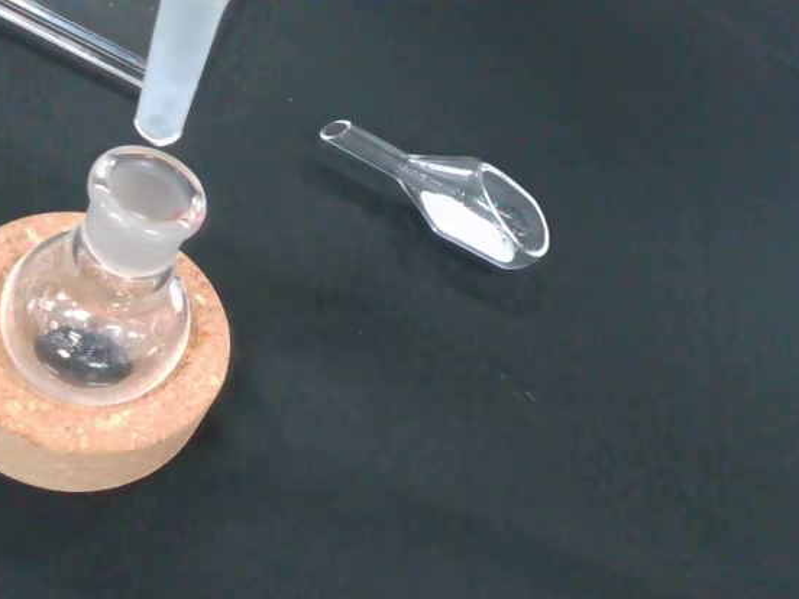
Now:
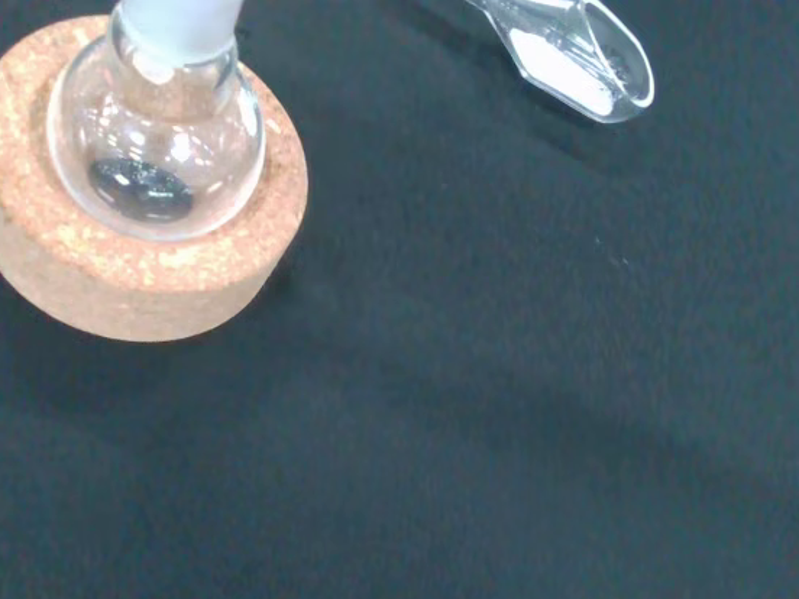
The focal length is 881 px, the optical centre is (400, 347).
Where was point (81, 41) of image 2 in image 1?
[32, 238]
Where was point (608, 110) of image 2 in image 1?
[510, 258]
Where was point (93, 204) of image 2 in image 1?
[39, 377]
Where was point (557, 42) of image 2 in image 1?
[462, 203]
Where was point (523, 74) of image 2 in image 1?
[434, 230]
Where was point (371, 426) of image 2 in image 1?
[290, 557]
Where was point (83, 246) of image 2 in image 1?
[28, 417]
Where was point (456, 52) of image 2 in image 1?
[374, 214]
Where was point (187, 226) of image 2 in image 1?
[122, 391]
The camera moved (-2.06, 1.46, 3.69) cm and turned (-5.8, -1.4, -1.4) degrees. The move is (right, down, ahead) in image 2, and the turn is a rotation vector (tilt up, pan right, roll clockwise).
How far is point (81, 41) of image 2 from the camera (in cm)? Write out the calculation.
Same point in image 1: (32, 238)
Lens distortion: small
Without the rotation = (32, 238) rotated by (5.8, 1.4, 1.4) degrees = (54, 139)
Shift in y = 139 − 41 = 98 px
Pixels from centre = 139 − 347 = -208 px
Depth = (focal length × move down − pixels from centre × move ahead) ÷ shift = (881 × 1.46 − (-208) × 3.69) ÷ 98 = (1286.26 − (-767.52)) ÷ 98 = 2053.78 ÷ 98 = 21.0 cm
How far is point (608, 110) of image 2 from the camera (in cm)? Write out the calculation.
Same point in image 1: (510, 258)
Lens distortion: small
Without the rotation = (510, 258) rotated by (5.8, 1.4, 1.4) degrees = (537, 169)
Shift in x = 537 − 608 = -71 px
Pixels from centre = 537 − 400 = 137 px
Depth = (focal length × move right − pixels from centre × move ahead) ÷ shift = (881 × (-2.06) − 137 × 3.69) ÷ (-71) = (-1814.86 − 505.53) ÷ (-71) = -2320.39 ÷ (-71) = 32.7 cm
